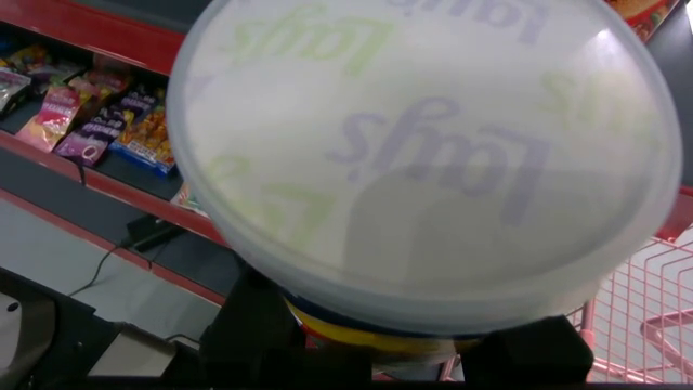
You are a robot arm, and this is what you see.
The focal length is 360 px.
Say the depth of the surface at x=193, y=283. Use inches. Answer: 41.3 in
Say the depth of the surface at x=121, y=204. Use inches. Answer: 45.2 in
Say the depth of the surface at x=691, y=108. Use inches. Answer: 10.5 in
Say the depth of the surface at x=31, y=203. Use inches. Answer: 45.9 in
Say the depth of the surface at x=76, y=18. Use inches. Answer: 13.6 in
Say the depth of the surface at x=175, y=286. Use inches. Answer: 43.6 in
